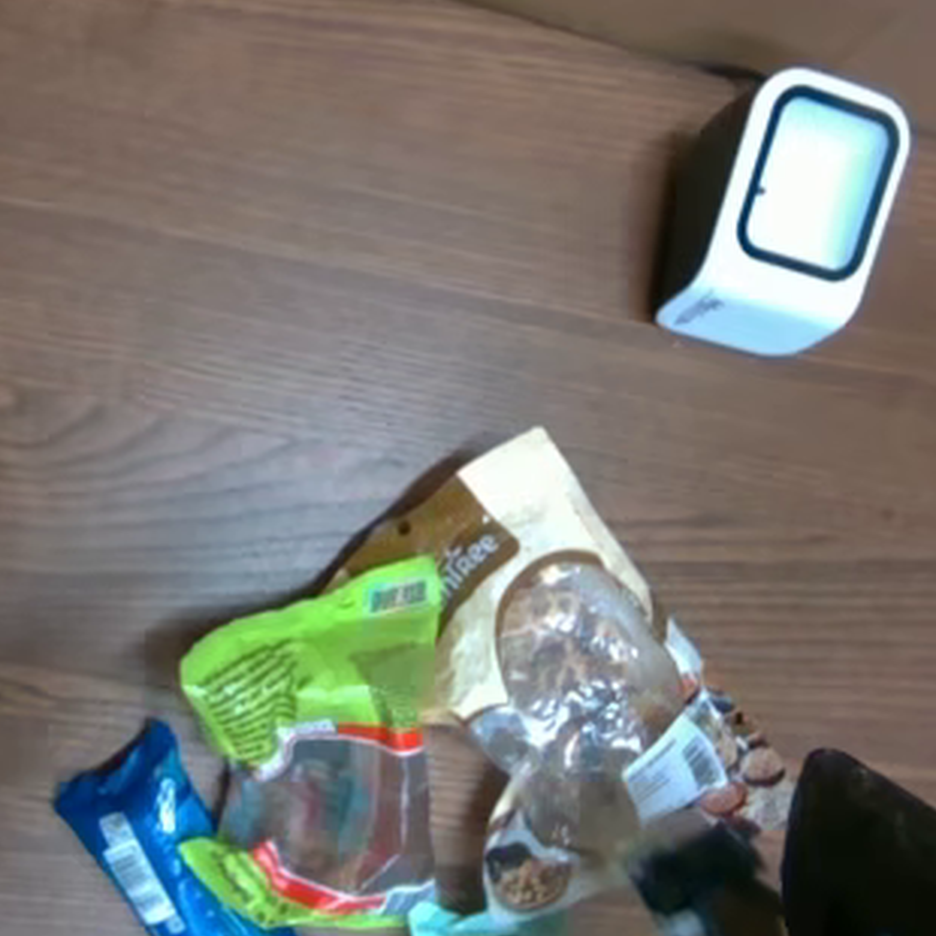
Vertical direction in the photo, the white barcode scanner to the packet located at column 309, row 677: down.
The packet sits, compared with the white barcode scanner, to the left in the photo.
